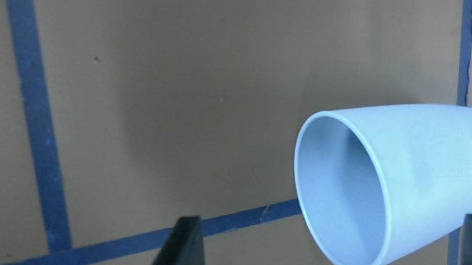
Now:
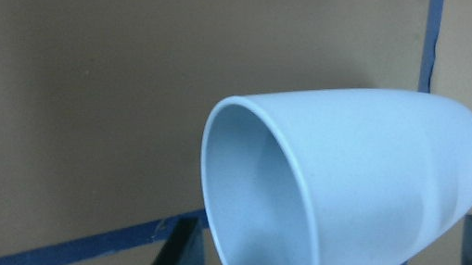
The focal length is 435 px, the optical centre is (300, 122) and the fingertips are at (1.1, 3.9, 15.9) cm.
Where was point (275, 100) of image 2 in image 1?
[356, 113]
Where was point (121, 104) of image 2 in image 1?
[240, 120]
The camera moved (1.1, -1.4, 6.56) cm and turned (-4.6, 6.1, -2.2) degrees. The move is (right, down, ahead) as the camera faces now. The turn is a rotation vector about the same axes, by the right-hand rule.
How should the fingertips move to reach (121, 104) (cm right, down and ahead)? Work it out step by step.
In image 1: (240, 120)
Lens distortion: small
Without the rotation = (240, 120) rotated by (4.6, -6.1, 2.2) degrees = (192, 81)
Disparity in x = 192 - 121 = 71 px
Pixels from centre = 192 - 300 = -108 px
Depth = (focal length * move right - pixels from centre * move ahead) / disparity = (435 * 1.1 - (-108) * 6.56) / 71 = (478.5 - (-708.48)) / 71 = 1186.98 / 71 = 16.7 cm
Right of the camera = (x - centre x) * depth / focal length = (121 - 300) * 16.7 / 435 = -6.9 cm
Down from the camera = (y - centre y) * depth / focal length = (104 - 122) * 16.7 / 435 = -0.7 cm
Offset = (right, down, depth) - fingertips = (-6.9, -0.7, 16.7) - (1.1, 3.9, 15.9) = (-8.0, -4.6, 0.8) cm
Between the fingers? no
